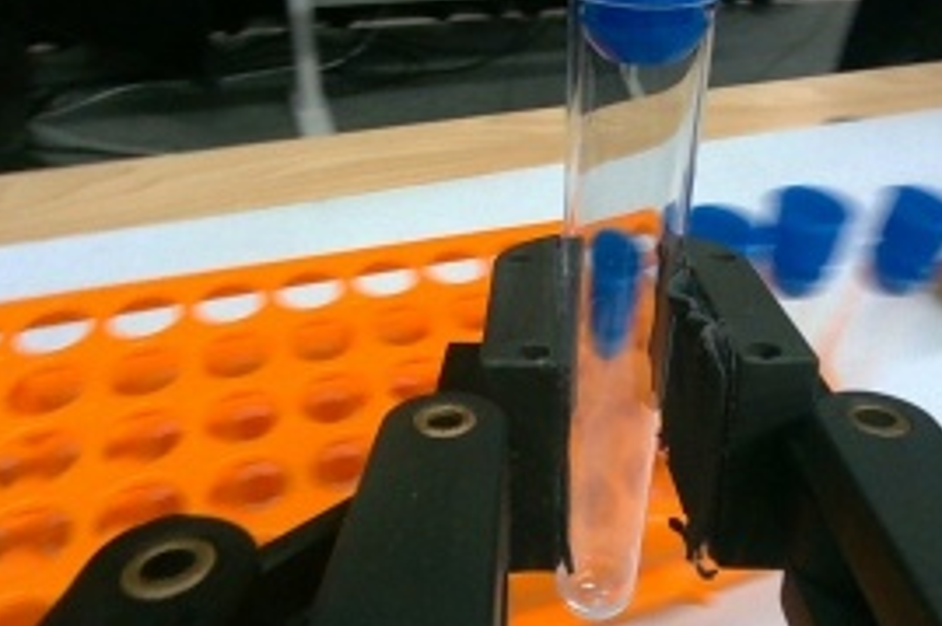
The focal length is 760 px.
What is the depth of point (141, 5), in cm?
149.4
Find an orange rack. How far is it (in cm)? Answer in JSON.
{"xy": [61, 417], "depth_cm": 18.4}
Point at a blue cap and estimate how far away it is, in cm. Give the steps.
Position in the image: (922, 222)
Endpoints: (903, 291), (930, 190)
Size in pixels = sqrt((930 - 903)^2 + (291 - 190)^2) = 105 px
Physical size ≈ 2.2 cm
Distance from the camera = focal length * physical size / size in pixels = 760 * 2.2 / 105 = 15.9 cm
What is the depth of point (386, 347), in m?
0.212
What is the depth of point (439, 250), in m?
0.249
